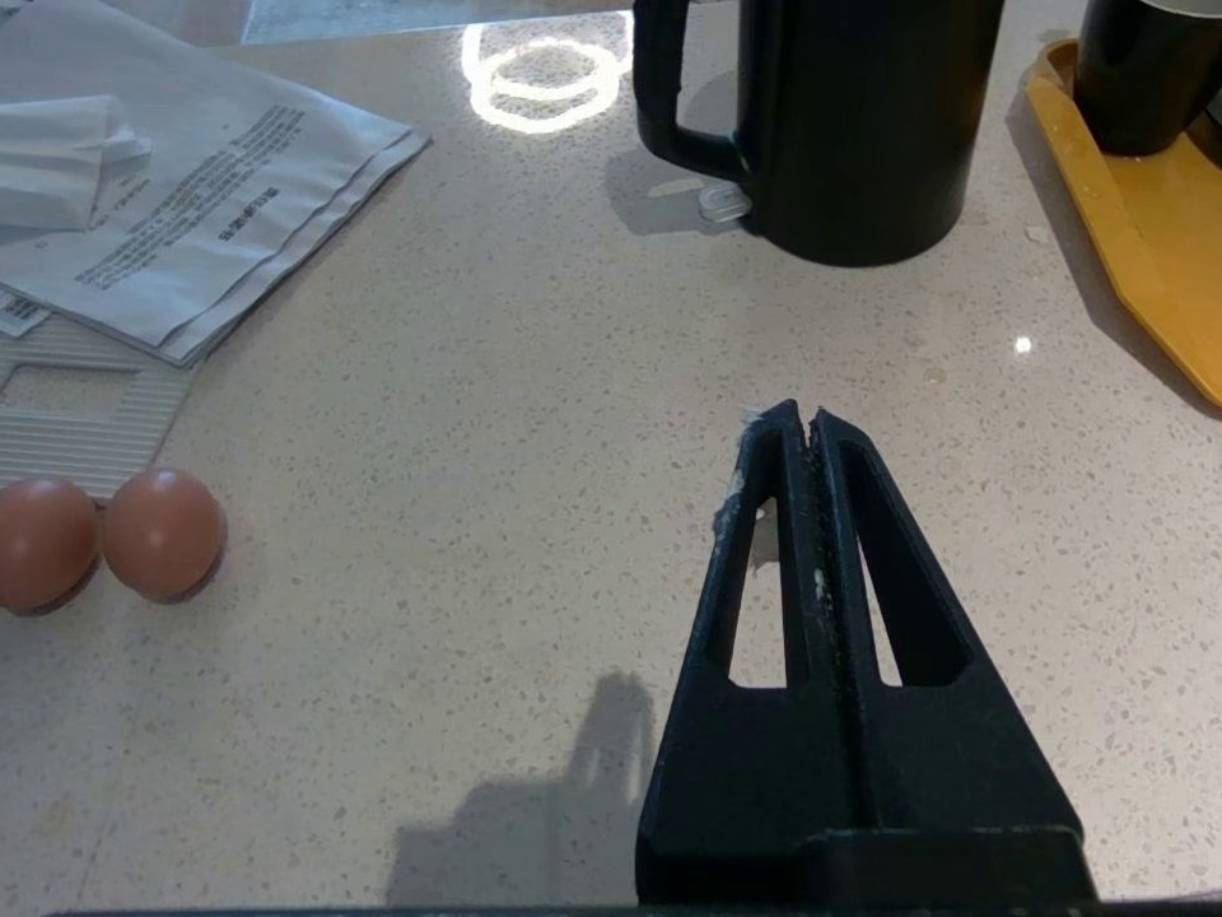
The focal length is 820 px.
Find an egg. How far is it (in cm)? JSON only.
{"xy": [29, 552], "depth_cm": 35.5}
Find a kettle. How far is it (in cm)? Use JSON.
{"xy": [844, 154], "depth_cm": 40.3}
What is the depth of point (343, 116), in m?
0.543
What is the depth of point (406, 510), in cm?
39.5
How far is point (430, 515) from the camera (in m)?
0.394
